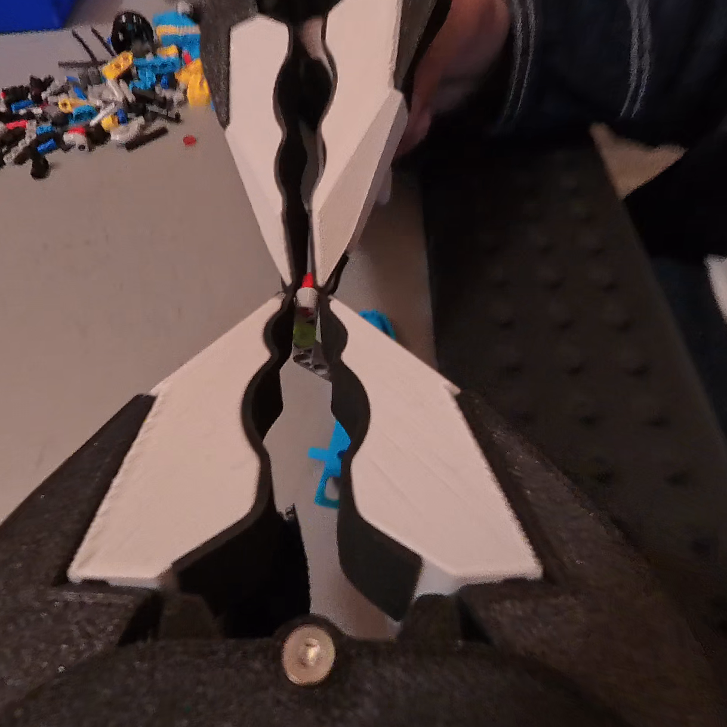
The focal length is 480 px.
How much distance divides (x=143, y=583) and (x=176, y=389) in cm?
4.0

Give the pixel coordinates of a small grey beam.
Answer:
[311, 350]

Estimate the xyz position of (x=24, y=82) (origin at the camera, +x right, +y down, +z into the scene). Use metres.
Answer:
(-0.267, -0.221, 0.340)

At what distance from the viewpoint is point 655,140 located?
0.29 metres

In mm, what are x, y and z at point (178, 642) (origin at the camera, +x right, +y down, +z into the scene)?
(-21, 30, 52)

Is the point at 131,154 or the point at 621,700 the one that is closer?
the point at 621,700

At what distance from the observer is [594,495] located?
0.573 ft

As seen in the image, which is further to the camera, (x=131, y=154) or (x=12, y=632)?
(x=131, y=154)

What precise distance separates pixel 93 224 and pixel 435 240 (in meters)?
0.20

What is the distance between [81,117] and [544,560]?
0.38 meters

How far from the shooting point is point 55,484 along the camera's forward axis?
0.235 feet

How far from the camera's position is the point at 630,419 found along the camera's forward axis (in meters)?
0.19

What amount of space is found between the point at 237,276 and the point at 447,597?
21.3 centimetres

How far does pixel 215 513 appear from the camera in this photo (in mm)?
70

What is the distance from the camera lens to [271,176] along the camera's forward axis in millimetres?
150

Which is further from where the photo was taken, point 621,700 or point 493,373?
point 493,373

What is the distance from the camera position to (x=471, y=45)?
21.4cm

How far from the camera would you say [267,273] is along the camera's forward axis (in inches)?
9.78
